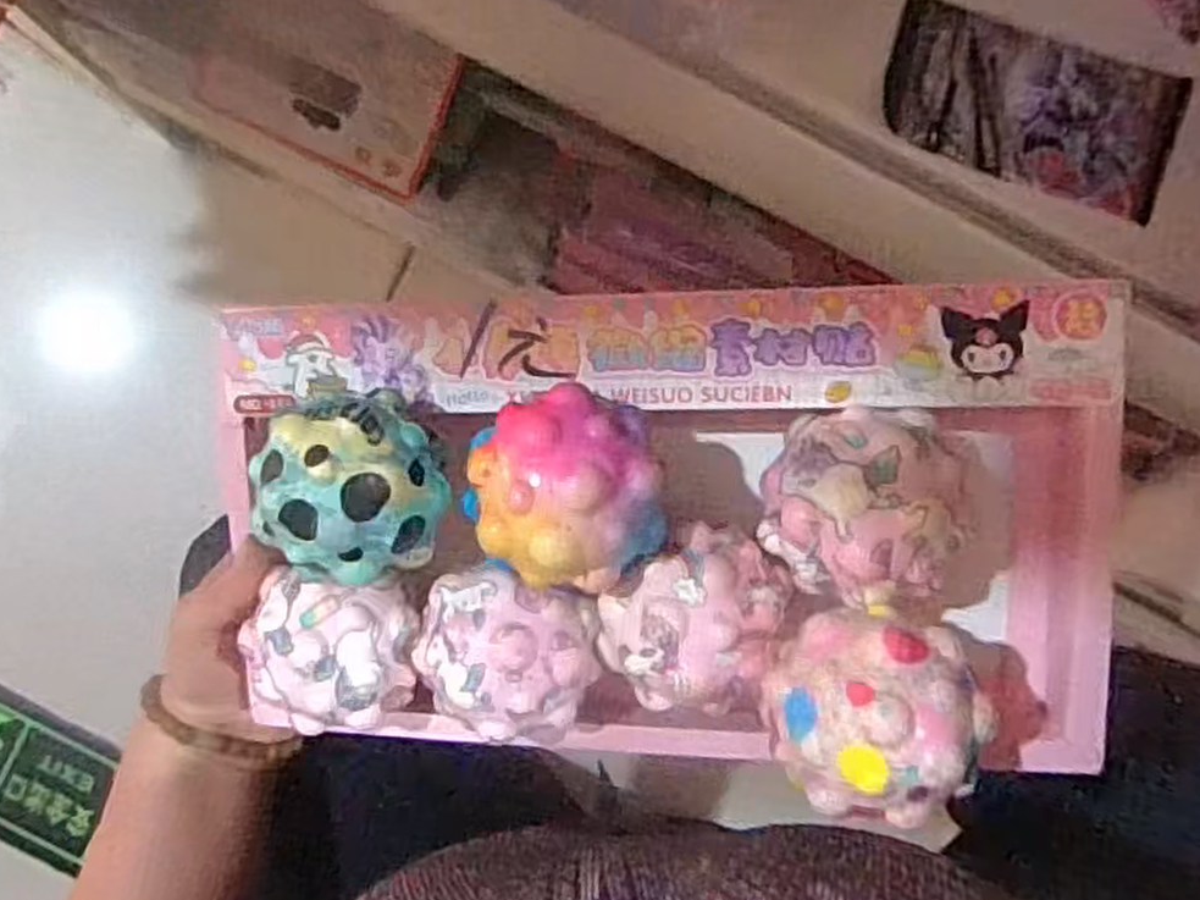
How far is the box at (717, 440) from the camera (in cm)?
31.8
